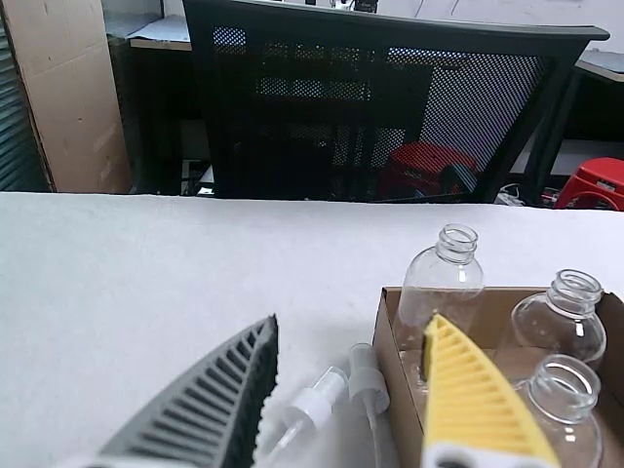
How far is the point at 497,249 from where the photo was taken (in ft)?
1.683

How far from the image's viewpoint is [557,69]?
65.2 cm

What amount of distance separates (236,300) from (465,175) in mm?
576

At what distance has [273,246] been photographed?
1.570ft

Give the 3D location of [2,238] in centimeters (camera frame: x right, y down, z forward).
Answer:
(-33.8, 0.2, 48.0)

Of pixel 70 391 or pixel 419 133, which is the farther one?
pixel 419 133

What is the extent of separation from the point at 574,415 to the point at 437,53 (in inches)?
22.95

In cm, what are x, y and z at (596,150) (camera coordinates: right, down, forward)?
(143.5, -43.5, 223.7)

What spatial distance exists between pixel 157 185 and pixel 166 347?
1.894 m

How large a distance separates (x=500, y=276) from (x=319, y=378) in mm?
248

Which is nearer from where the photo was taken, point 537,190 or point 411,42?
point 411,42

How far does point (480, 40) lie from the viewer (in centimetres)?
61.5

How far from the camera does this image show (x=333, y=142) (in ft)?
2.542

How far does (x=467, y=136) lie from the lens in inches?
30.34

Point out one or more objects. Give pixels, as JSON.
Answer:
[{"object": "black mesh chair", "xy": [390, 108]}]

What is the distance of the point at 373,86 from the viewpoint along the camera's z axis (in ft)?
2.328

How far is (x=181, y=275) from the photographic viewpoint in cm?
42.7

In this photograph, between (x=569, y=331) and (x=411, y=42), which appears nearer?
(x=569, y=331)
